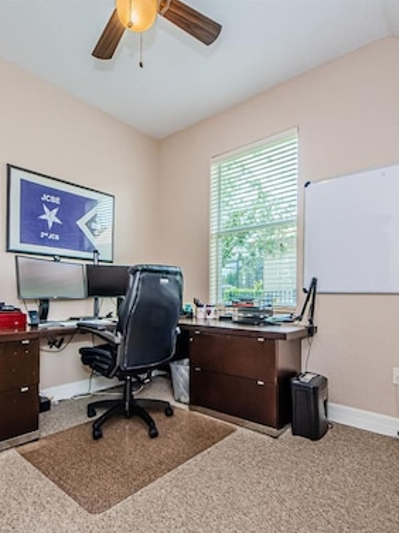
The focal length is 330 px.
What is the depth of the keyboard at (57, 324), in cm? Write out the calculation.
Opposite edges: (38, 324), (76, 324)
Actual span ≈ 29.8 cm
Span in pixels = 76 - 38 = 38 px
Depth = focal length · actual span / span in pixels = 330 · 29.8 / 38 = 258.8 cm
